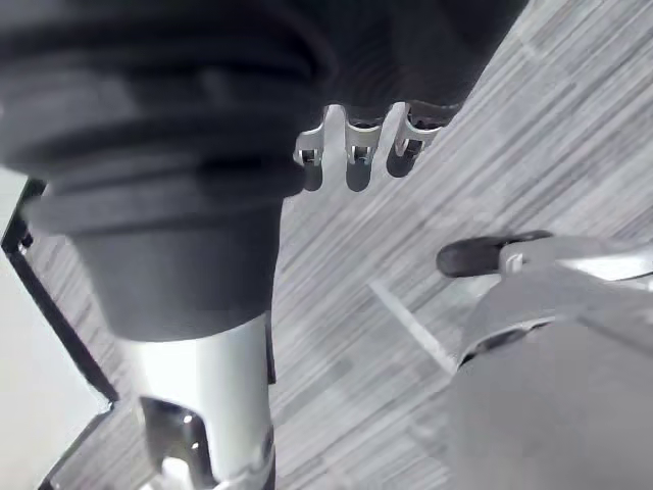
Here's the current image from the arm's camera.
Tell me the distance from the viewpoint to the spot at pixel (590, 119).
[A] 48 centimetres
[B] 81 centimetres
A

how far the spot at pixel (576, 319) from the spot at pixel (644, 431)
[A] 14 centimetres
[B] 7 centimetres
B

Guess how far the spot at pixel (644, 431) is from the lens.
[A] 10 centimetres
[B] 7 centimetres
[C] 23 centimetres
[D] 15 centimetres
A

Has the spot at pixel (605, 442) got more than 5 centimetres of space between it and the camera?
[A] No
[B] Yes
B

Measure how much further back the spot at pixel (404, 230) is relative to the spot at pixel (576, 319).
[A] 21 centimetres
[B] 41 centimetres
B

By how much does the camera's distance to the spot at pixel (555, 342) exceed its distance to the spot at pixel (601, 359)?
2 centimetres

The spot at pixel (605, 442) is how far from the spot at pixel (555, 342)?
[A] 3 centimetres
[B] 5 centimetres
[C] 1 centimetre
B

